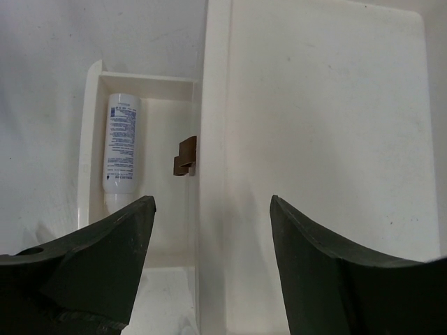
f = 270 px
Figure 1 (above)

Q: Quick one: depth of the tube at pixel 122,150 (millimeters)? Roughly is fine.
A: 347 millimetres
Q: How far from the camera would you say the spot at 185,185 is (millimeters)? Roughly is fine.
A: 410 millimetres
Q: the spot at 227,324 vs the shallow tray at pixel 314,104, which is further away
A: The shallow tray at pixel 314,104
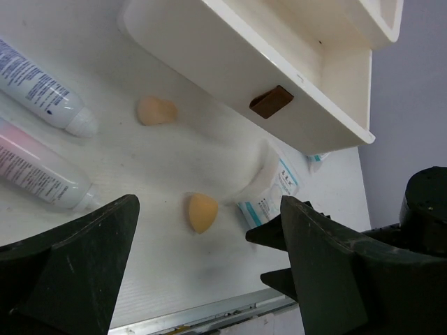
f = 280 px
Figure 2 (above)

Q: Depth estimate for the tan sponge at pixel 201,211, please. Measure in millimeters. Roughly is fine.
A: 370 millimetres
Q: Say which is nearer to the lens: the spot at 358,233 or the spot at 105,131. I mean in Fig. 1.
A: The spot at 358,233
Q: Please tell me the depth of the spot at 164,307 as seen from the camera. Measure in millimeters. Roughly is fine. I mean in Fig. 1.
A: 386 millimetres
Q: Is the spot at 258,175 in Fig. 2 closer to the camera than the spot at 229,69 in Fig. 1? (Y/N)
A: N
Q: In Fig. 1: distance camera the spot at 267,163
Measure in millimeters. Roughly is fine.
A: 184 millimetres
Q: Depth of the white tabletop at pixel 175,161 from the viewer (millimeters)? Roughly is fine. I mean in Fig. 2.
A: 397 millimetres
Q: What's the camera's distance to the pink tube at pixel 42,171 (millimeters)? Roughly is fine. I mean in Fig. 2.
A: 256 millimetres
